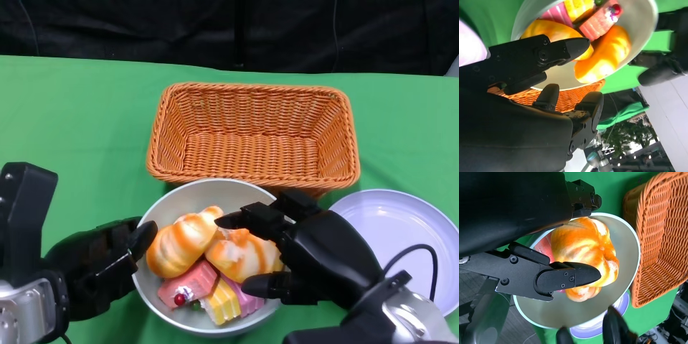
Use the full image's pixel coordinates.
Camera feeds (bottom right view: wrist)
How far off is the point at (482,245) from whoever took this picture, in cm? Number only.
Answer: 6.6
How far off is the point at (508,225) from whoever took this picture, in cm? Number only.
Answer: 6.9
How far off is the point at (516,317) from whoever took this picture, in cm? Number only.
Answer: 127.2
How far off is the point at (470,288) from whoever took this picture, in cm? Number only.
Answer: 96.3
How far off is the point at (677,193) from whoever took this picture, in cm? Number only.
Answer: 29.7
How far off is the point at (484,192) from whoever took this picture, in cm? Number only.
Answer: 6.2
